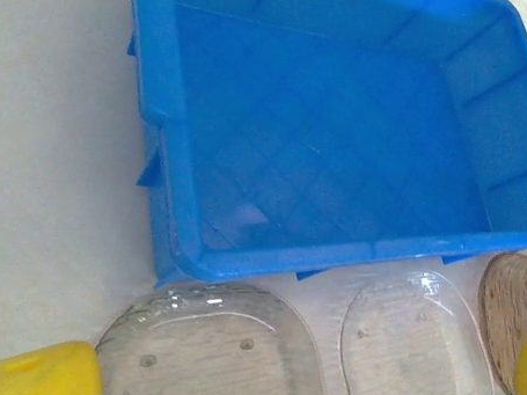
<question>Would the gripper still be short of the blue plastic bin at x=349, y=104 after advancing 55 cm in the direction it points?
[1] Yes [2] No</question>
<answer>2</answer>
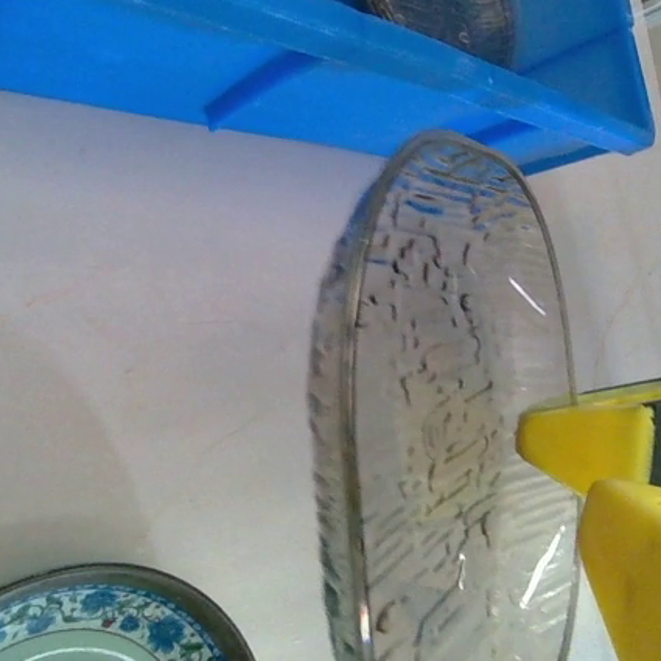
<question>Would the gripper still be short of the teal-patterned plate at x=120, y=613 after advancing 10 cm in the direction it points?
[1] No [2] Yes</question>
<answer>1</answer>
